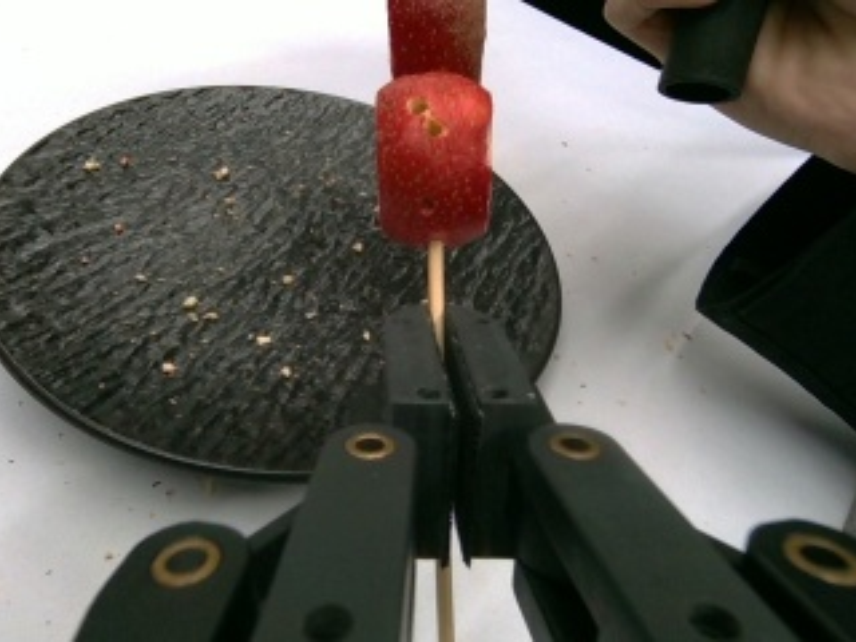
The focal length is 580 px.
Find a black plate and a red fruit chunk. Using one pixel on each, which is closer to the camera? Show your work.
Black plate: at (196, 193), depth ≈ 23.8 cm
Red fruit chunk: at (434, 105), depth ≈ 9.1 cm
Compare the depths: 9.1 < 23.8
Answer: red fruit chunk
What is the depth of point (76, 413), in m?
0.149
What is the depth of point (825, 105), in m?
0.167
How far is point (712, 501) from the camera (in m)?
0.195
